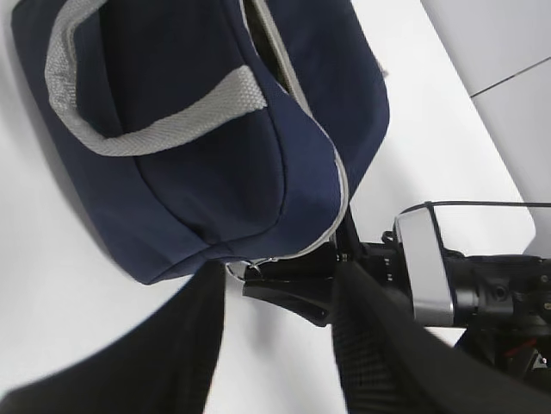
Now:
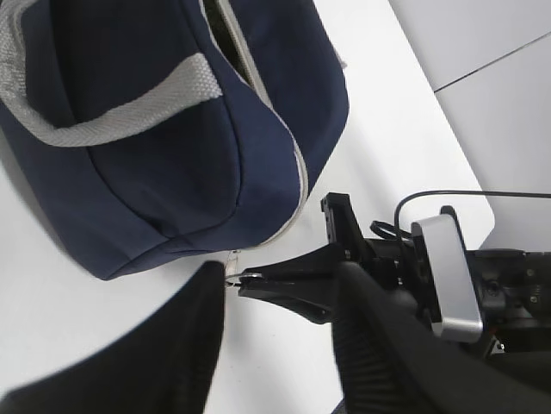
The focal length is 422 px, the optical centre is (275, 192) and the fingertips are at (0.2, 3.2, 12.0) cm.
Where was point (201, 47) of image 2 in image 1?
[247, 60]
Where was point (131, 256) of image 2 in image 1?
[173, 261]
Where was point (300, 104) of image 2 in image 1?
[340, 114]
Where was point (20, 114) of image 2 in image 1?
[71, 124]
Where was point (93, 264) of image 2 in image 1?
[135, 268]
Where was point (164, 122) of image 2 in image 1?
[210, 133]
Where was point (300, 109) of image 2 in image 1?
[340, 118]
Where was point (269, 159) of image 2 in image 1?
[312, 168]
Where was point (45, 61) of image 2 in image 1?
[95, 74]
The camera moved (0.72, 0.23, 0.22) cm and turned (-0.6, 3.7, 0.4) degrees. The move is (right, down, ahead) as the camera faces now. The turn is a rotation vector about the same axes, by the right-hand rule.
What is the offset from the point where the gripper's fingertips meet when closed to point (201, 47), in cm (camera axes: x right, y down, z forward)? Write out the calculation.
Same point in image 1: (247, 60)
Lens distortion: small
Without the rotation = (247, 60) rotated by (0.6, -3.7, -0.4) degrees = (218, 55)
Parallax in x = 218 − 201 = 17 px
Pixels from centre = 218 − 275 = -57 px
Depth = (focal length × move right − pixels from centre × move ahead) ÷ parallax = (422 × 0.72 − (-57) × 0.22) ÷ 17 = (303.84 − (-12.54)) ÷ 17 = 316.38 ÷ 17 = 18.6 cm
Right of the camera = (x − centre x) × depth ÷ focal length = (201 − 275) × 18.6 ÷ 422 = -3.3 cm
Down from the camera = (y − centre y) × depth ÷ focal length = (47 − 192) × 18.6 ÷ 422 = -6.4 cm
From the fingertips = (right, down, depth) − fingertips = (-3.3, -6.4, 18.6) − (0.2, 3.2, 12.0) = (-3.5, -9.6, 6.6) cm
Between the fingers? no
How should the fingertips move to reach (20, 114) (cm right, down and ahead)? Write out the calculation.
Same point in image 1: (71, 124)
Lens distortion: small
Without the rotation = (71, 124) rotated by (0.6, -3.7, -0.4) degrees = (35, 119)
Parallax in x = 35 − 20 = 15 px
Pixels from centre = 35 − 275 = -240 px
Depth = (focal length × move right − pixels from centre × move ahead) ÷ parallax = (422 × 0.72 − (-240) × 0.22) ÷ 15 = (303.84 − (-52.8)) ÷ 15 = 356.64 ÷ 15 = 23.8 cm
Right of the camera ≈ -14.2 cm
Down from the camera ≈ -4.3 cm
From the fingertips = (right, down, depth) − fingertips = (-14.2, -4.3, 23.8) − (0.2, 3.2, 12.0) = (-14.4, -7.5, 11.8) cm
Between the fingers? no
